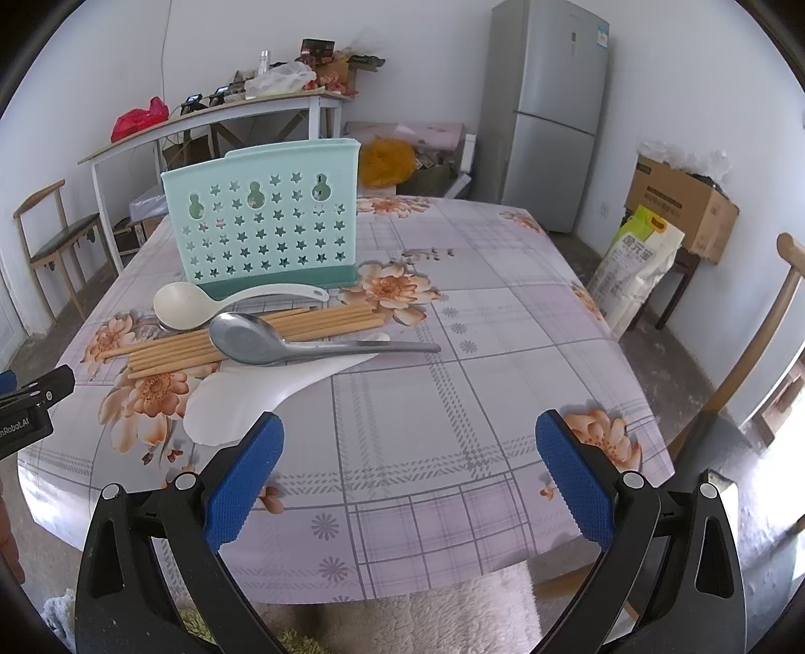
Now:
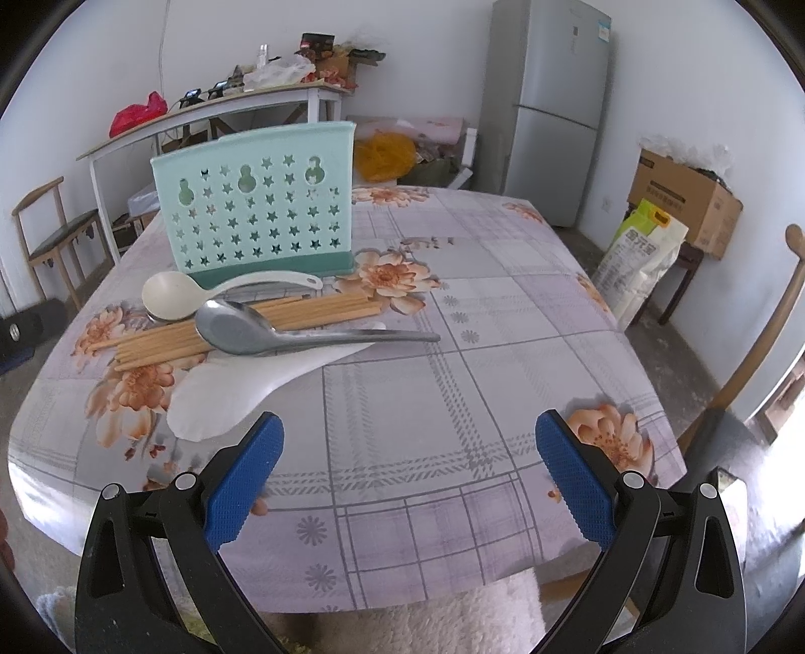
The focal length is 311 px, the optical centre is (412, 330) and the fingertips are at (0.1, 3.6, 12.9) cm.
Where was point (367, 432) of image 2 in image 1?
[373, 436]
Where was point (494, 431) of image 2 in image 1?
[491, 435]
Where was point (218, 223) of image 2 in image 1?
[228, 237]
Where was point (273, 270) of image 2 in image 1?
[281, 283]
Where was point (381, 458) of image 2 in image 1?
[387, 459]
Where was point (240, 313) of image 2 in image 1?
[252, 325]
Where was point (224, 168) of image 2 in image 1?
[234, 184]
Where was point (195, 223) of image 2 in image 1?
[206, 236]
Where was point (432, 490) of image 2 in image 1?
[434, 489]
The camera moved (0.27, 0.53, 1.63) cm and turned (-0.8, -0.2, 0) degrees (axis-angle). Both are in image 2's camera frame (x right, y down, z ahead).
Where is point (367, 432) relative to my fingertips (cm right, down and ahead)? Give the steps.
In image 1: (373, 436)
Lens distortion: small
Corrected for the turn = (373, 436) rotated by (0.8, 0.2, 0) degrees = (374, 431)
Disparity in x = 374 - 367 = 7 px, too small to triangulate
Estimated depth ~ 17.4 cm
Right of the camera ~ -2.7 cm
Down from the camera ~ 6.0 cm
Offset = (right, down, depth) - fingertips = (-2.7, 6.0, 17.4) - (0.1, 3.6, 12.9) = (-2.8, 2.4, 4.5) cm
Would the fingertips close on that exact spot? no
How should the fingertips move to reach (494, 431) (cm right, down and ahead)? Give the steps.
In image 1: (491, 435)
Lens distortion: small
Corrected for the turn = (491, 435) rotated by (0.8, 0.2, 0) degrees = (492, 430)
Disparity in x = 492 - 494 = -2 px, too small to triangulate
Estimated depth ~ 18.2 cm
Right of the camera ~ 5.1 cm
Down from the camera ~ 6.3 cm
Offset = (right, down, depth) - fingertips = (5.1, 6.3, 18.2) - (0.1, 3.6, 12.9) = (5.0, 2.7, 5.3) cm
Would the fingertips close on that exact spot? no
